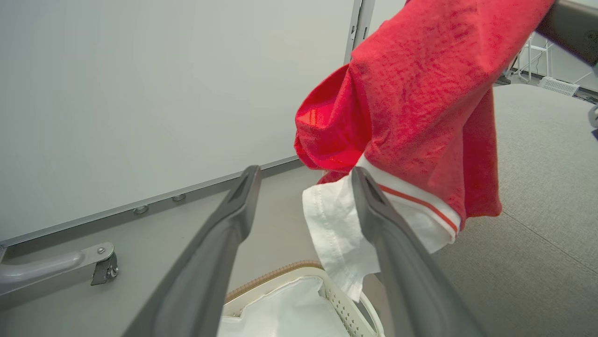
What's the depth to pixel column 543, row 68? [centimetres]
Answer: About 268.4 centimetres.
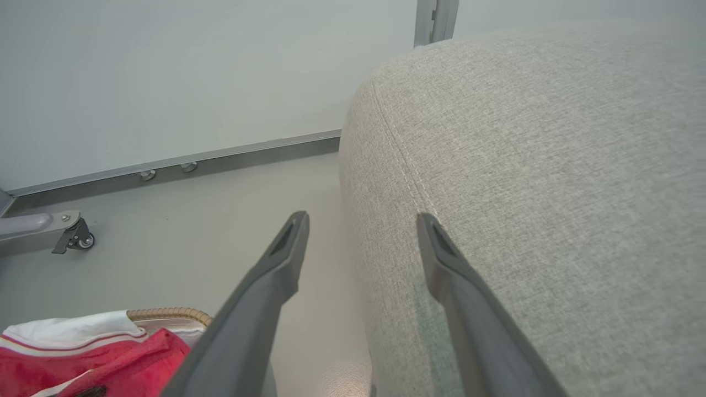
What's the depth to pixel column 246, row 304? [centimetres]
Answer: About 6.8 centimetres.
